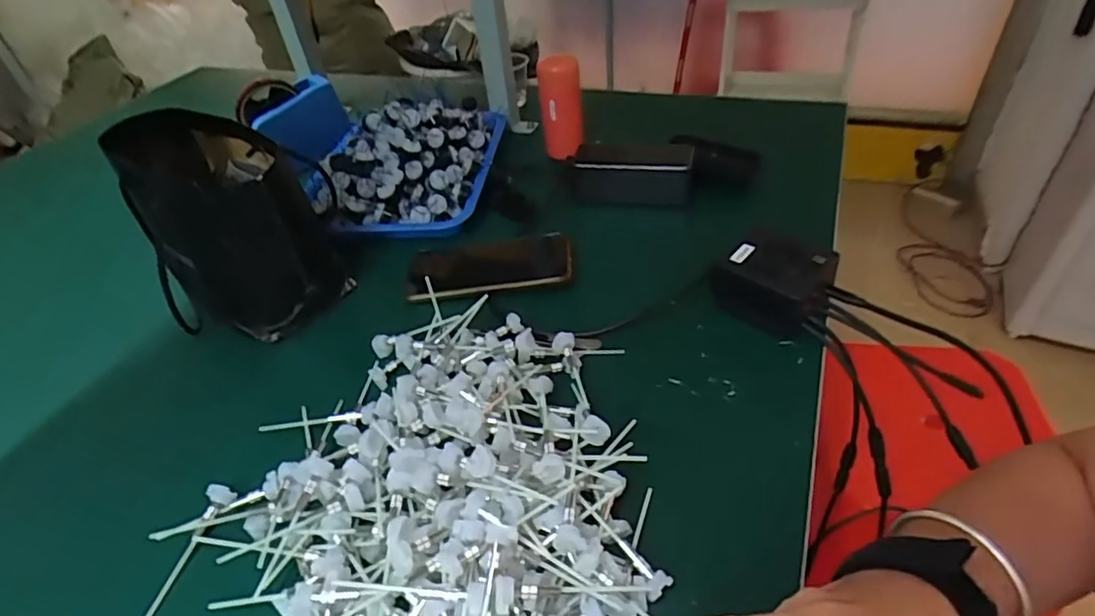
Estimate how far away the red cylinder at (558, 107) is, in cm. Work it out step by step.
Edges: (556, 54), (565, 160)
Physical size ~ 12.8 cm
Apparent size = sqrt((565 - 556)**2 + (160 - 54)**2) = 106 px
Focal length ~ 580 px
Depth = focal length * physical size / apparent size = 580 * 12.8 / 106 = 70.0 cm
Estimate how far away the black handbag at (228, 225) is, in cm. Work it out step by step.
Edges: (172, 108), (273, 342)
Physical size ~ 23.7 cm
Apparent size = sqrt((273 - 172)**2 + (342 - 108)**2) = 255 px
Depth = focal length * physical size / apparent size = 580 * 23.7 / 255 = 53.9 cm
